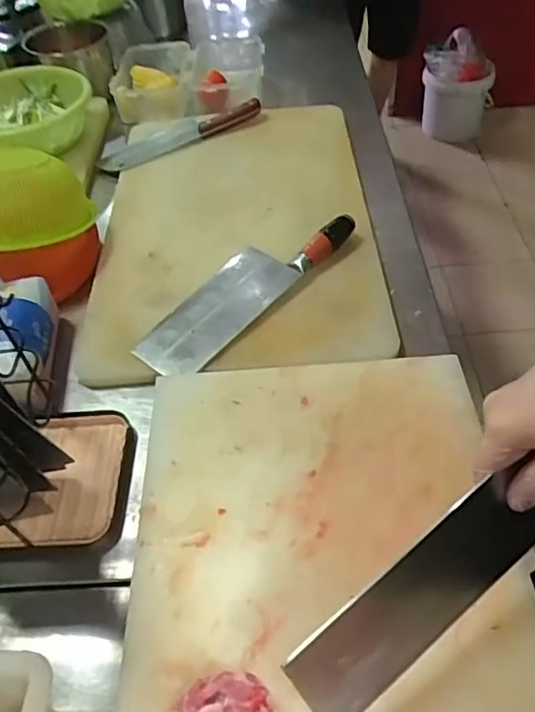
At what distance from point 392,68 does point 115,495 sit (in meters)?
1.559

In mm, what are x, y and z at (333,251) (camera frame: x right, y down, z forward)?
(78, -123, 652)

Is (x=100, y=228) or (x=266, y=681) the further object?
(x=100, y=228)

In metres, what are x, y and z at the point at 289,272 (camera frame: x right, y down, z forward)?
(0.026, -0.097, 0.647)

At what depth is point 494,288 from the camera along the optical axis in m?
1.522

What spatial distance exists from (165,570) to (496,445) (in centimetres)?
26.0

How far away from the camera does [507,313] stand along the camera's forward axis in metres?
1.501

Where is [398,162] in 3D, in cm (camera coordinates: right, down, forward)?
(42.6, -63.1, 180.1)

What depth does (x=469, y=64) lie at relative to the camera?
1756 millimetres

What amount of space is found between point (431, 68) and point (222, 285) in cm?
156.0

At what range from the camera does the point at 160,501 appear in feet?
1.541

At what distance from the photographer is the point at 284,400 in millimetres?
522

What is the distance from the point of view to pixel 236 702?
1.180ft

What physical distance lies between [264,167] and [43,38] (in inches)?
16.38

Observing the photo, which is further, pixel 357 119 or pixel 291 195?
pixel 357 119

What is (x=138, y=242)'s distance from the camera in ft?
2.327

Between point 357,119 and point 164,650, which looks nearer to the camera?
point 164,650

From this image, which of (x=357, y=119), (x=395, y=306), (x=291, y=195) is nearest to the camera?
(x=395, y=306)

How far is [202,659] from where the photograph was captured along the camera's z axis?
394 mm

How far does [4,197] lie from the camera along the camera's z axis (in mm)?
596

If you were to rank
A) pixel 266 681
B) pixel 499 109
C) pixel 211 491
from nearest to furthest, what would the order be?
pixel 266 681
pixel 211 491
pixel 499 109

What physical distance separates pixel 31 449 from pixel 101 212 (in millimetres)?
410

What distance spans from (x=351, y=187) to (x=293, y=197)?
8.4 centimetres
